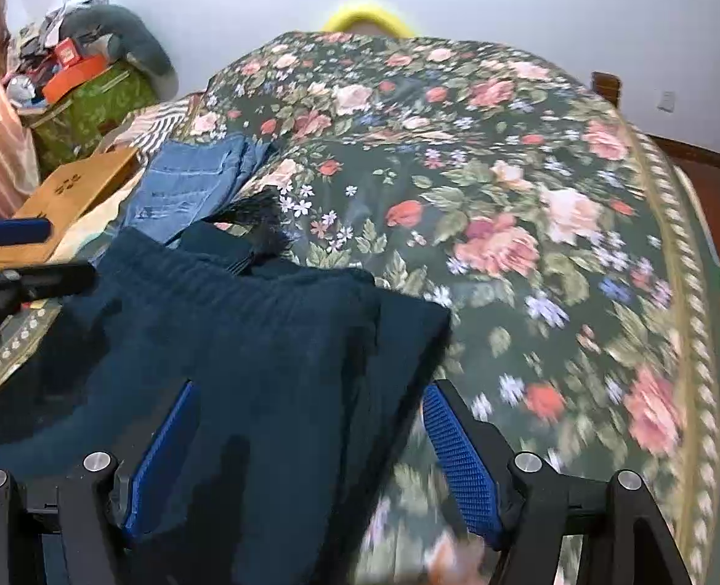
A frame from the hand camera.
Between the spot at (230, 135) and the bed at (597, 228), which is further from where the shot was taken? the spot at (230, 135)
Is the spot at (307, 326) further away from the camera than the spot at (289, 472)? yes
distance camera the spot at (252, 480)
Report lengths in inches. about 5.3 inches
